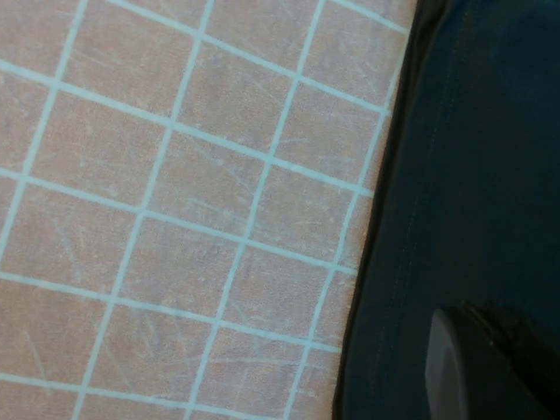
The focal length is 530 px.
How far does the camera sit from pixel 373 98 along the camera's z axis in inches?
10.15

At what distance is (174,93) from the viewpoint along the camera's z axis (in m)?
0.23

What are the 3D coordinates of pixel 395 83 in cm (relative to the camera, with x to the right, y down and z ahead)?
(5.7, -6.2, 26.1)

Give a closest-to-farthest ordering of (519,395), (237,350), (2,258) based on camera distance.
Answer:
(519,395), (2,258), (237,350)

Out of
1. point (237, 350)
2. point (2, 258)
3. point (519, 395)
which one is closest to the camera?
point (519, 395)

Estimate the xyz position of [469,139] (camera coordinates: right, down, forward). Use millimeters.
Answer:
(95, -35, 267)

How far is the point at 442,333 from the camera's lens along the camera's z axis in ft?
0.36

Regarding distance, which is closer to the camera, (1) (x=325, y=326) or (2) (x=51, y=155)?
(2) (x=51, y=155)

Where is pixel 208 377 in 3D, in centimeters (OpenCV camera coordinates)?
(-3.3, 7.8, 24.4)

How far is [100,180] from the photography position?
22.2 cm

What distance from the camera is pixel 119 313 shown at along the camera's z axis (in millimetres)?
230

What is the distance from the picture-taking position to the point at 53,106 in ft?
0.70

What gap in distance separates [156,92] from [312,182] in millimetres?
82

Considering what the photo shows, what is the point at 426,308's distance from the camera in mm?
272

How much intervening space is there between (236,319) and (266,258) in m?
0.03

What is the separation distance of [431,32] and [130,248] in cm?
17.2

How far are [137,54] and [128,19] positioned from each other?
1.4 cm

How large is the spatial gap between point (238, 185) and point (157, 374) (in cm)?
9.3

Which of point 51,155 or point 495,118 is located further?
point 495,118

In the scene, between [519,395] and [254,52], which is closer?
[519,395]

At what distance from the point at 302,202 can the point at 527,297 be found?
0.14m

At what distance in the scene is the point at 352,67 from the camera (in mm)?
253

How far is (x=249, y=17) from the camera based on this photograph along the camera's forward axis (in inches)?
9.23
